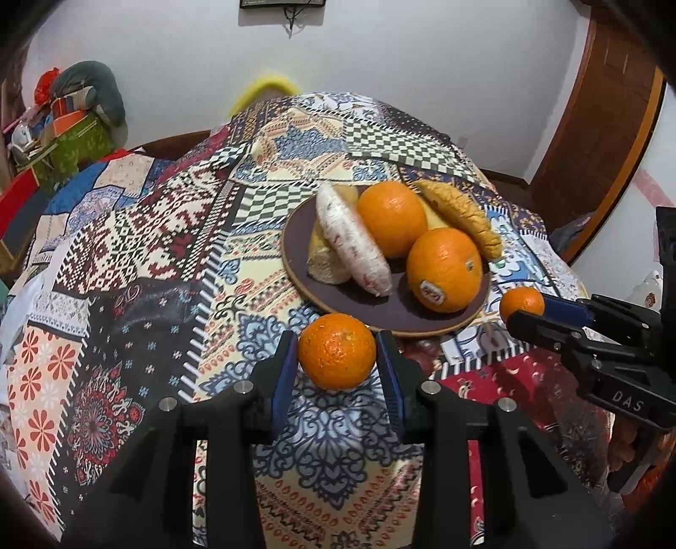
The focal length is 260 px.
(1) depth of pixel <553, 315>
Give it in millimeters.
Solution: 138 millimeters
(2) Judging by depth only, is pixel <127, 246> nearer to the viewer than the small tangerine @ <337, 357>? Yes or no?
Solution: No
